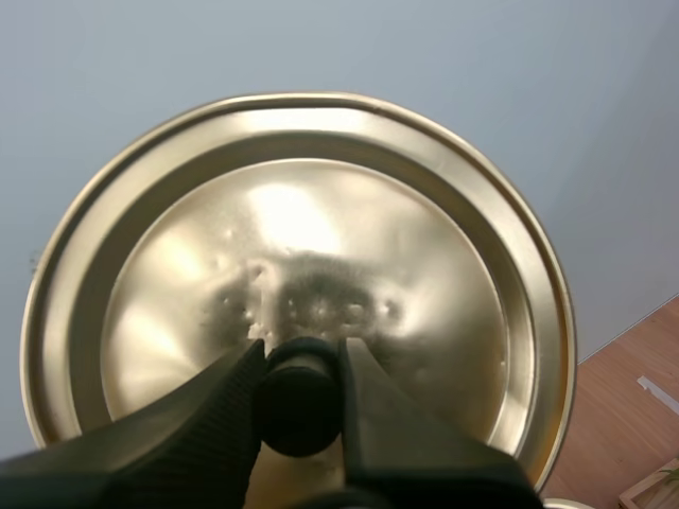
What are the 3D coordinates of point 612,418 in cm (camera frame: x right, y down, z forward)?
(33.7, 21.0, 51.8)

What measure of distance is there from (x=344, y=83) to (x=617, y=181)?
12.50 inches

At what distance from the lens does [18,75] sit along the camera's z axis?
8.82 inches

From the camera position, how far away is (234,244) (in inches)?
5.47

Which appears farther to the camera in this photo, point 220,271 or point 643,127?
point 643,127

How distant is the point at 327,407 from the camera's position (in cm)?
11.0

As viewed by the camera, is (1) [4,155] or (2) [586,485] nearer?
(1) [4,155]

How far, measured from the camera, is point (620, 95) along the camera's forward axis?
0.364 meters

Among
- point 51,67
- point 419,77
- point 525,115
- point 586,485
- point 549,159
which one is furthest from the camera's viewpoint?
point 586,485

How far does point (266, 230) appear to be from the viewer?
139 millimetres

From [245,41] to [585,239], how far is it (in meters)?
0.395

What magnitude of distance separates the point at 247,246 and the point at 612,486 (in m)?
0.549

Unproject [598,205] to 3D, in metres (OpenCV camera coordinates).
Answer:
(0.264, -0.051, 0.428)

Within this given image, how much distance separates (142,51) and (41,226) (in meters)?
0.129

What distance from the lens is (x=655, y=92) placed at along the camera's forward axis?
377mm

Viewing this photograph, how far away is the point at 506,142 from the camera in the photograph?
34.6 cm

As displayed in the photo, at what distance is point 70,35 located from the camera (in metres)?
0.222

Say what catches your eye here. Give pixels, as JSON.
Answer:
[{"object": "lid", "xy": [319, 244]}]
